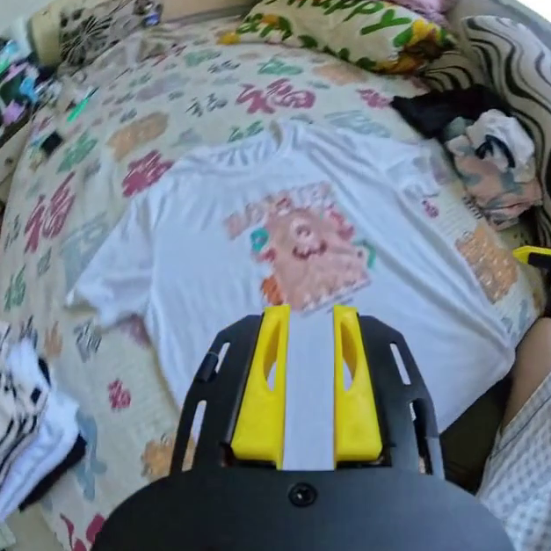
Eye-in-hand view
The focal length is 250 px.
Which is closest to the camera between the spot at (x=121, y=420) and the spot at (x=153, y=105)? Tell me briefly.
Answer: Looks like the spot at (x=121, y=420).
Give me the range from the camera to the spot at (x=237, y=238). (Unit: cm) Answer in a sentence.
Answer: Its depth is about 40.6 cm.
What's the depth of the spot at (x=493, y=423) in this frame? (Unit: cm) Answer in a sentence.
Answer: That's 29.8 cm.
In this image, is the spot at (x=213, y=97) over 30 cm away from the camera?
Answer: yes
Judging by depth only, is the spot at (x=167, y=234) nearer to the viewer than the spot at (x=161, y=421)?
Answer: no
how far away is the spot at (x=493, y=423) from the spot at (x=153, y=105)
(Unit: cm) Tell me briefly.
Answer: Estimated: 116.2 cm.
